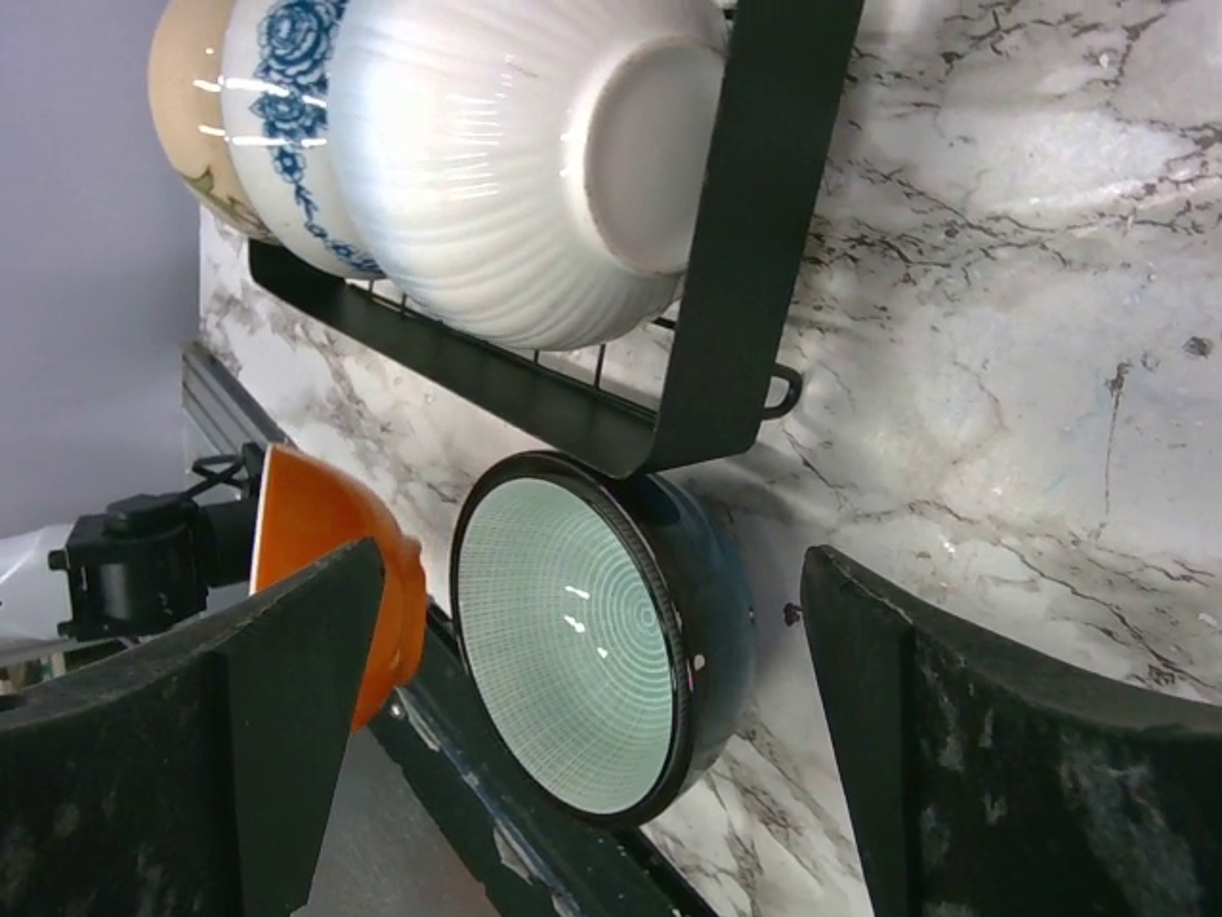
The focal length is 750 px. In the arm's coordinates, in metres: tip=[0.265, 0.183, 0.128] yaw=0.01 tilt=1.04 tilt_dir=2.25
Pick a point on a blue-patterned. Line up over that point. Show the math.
Blue-patterned: pixel (298, 29)
Spot straight below the gripper: (876, 491)
Offset right in the image ~ -0.126 m
Offset up in the image ~ 0.141 m
Image right, in the arm's axes = (cos(yaw), sin(yaw)) = (cos(0.01), sin(0.01)) = (1.000, 0.010)
Image up, in the arm's axes = (-sin(yaw), cos(yaw)) = (-0.010, 1.000)
Move = offset right * image right + offset up * image up = -0.126 * (1.000, 0.010) + 0.141 * (-0.010, 1.000) = (-0.127, 0.140) m
Goal = tip + move = (0.265, 0.183) + (-0.127, 0.140) = (0.138, 0.323) m
Distance to move = sqrt((-0.127)**2 + 0.140**2) = 0.189 m
Already lined up (within 0.02 m)? 0.189 >= 0.02, so no
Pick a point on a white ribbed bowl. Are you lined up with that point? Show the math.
White ribbed bowl: pixel (520, 142)
Spot straight below the gripper: (876, 491)
Offset right in the image ~ -0.026 m
Offset up in the image ~ 0.087 m
Image right, in the arm's axes = (cos(yaw), sin(yaw)) = (cos(0.01), sin(0.01)) = (1.000, 0.010)
Image up, in the arm's axes = (-sin(yaw), cos(yaw)) = (-0.010, 1.000)
Move = offset right * image right + offset up * image up = -0.026 * (1.000, 0.010) + 0.087 * (-0.010, 1.000) = (-0.027, 0.087) m
Goal = tip + move = (0.265, 0.183) + (-0.027, 0.087) = (0.238, 0.270) m
Distance to move = sqrt((-0.027)**2 + 0.087**2) = 0.091 m
Lined up (within 0.02 m)? 0.091 >= 0.02, so no
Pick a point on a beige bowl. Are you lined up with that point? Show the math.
Beige bowl: pixel (184, 58)
Spot straight below the gripper: (876, 491)
Offset right in the image ~ -0.212 m
Offset up in the image ~ 0.157 m
Image right, in the arm's axes = (cos(yaw), sin(yaw)) = (cos(0.01), sin(0.01)) = (1.000, 0.010)
Image up, in the arm's axes = (-sin(yaw), cos(yaw)) = (-0.010, 1.000)
Move = offset right * image right + offset up * image up = -0.212 * (1.000, 0.010) + 0.157 * (-0.010, 1.000) = (-0.214, 0.155) m
Goal = tip + move = (0.265, 0.183) + (-0.214, 0.155) = (0.051, 0.338) m
Distance to move = sqrt((-0.214)**2 + 0.155**2) = 0.264 m
Lined up (within 0.02 m)? 0.264 >= 0.02, so no
